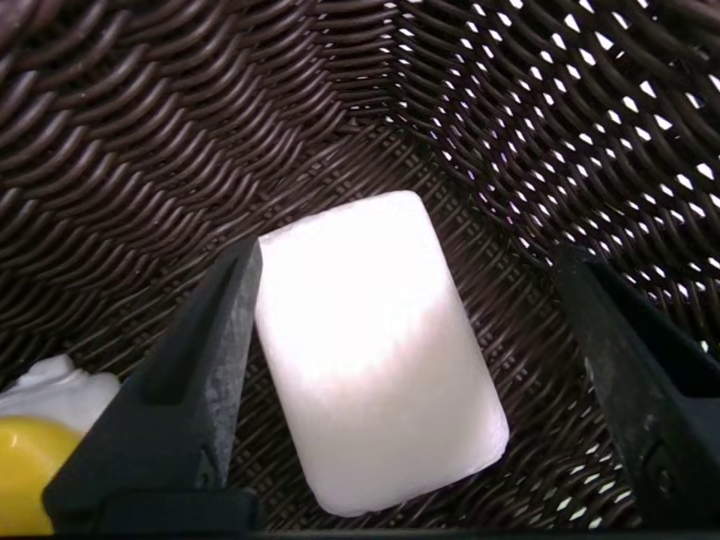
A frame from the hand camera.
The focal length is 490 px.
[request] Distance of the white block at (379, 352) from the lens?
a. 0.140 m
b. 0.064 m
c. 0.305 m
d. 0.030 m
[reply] a
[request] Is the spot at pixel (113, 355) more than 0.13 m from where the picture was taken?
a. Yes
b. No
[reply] a
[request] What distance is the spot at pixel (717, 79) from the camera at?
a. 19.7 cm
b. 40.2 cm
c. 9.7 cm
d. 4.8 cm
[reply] c
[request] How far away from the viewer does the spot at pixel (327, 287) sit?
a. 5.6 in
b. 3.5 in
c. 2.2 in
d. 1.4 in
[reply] a
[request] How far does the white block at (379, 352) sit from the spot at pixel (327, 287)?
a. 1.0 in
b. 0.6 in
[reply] a
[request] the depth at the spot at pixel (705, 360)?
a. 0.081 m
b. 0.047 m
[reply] a
